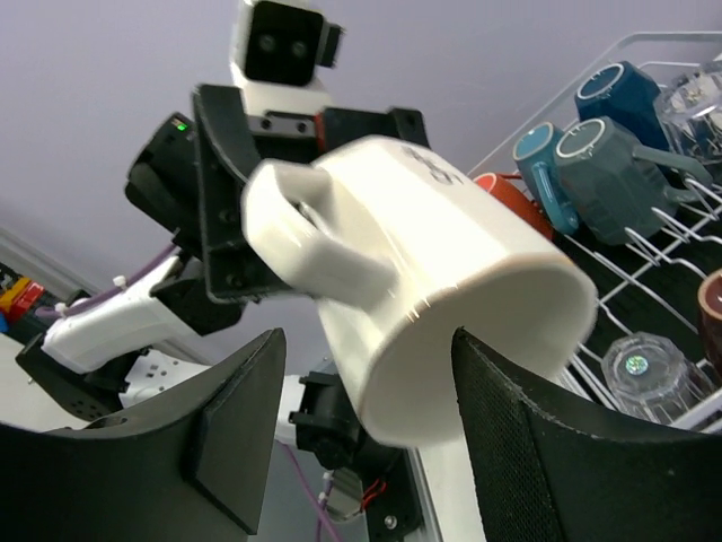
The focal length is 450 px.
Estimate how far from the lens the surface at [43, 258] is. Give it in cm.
Approx. 65.3 cm.
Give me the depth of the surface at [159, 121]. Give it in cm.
Approx. 59.2 cm.
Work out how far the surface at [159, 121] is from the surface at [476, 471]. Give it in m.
Approx. 0.627 m.
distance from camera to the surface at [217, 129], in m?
Approx. 0.194 m.
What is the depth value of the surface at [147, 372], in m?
Approx. 0.479 m.
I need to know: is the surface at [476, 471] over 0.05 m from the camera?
Yes.
